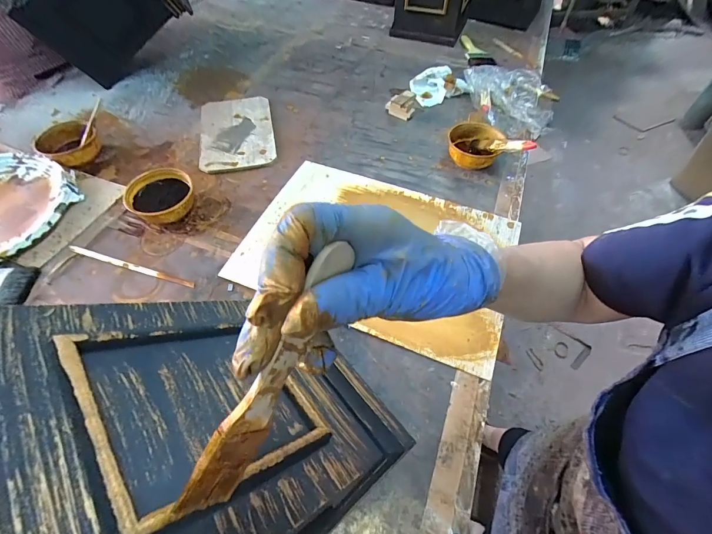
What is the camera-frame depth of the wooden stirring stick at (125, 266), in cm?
58.9
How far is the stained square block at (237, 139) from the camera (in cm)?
79.5
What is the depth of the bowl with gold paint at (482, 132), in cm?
74.4
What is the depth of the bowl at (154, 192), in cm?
64.6
